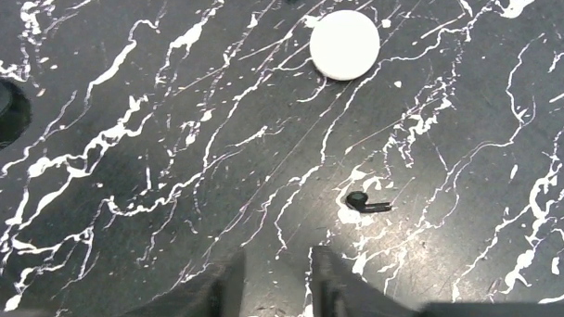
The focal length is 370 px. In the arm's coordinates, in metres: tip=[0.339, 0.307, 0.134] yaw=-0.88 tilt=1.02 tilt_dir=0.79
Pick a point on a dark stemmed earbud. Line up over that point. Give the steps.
Dark stemmed earbud: pixel (357, 199)
Spot straight below the gripper: (307, 254)
Gap right in the picture ≈ 0.037 m
Gap up in the picture ≈ 0.037 m
Picture right, in the arm's axes = (cos(yaw), sin(yaw)) = (cos(-0.88), sin(-0.88)) = (0.637, -0.771)
Picture up, in the arm's axes = (-sin(yaw), cos(yaw)) = (0.771, 0.637)
Move = gap right × picture right + gap up × picture up = 0.037 × (0.637, -0.771) + 0.037 × (0.771, 0.637) = (0.052, -0.005) m
Goal = tip + move = (0.339, 0.307) + (0.052, -0.005) = (0.391, 0.302) m
Length of the move = √(0.052² + (-0.005)²) = 0.052 m
Lined up already (within 0.02 m)? 0.052 ≥ 0.02, so no
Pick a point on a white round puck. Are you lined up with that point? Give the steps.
White round puck: pixel (345, 37)
Spot straight below the gripper: (307, 254)
Gap right in the picture ≈ 0.031 m
Gap up in the picture ≈ 0.152 m
Picture right, in the arm's axes = (cos(yaw), sin(yaw)) = (cos(-0.88), sin(-0.88)) = (0.637, -0.771)
Picture up, in the arm's axes = (-sin(yaw), cos(yaw)) = (0.771, 0.637)
Move = gap right × picture right + gap up × picture up = 0.031 × (0.637, -0.771) + 0.152 × (0.771, 0.637) = (0.137, 0.073) m
Goal = tip + move = (0.339, 0.307) + (0.137, 0.073) = (0.476, 0.380) m
Length of the move = √(0.137² + 0.073²) = 0.155 m
Lined up (within 0.02 m)? 0.155 ≥ 0.02, so no
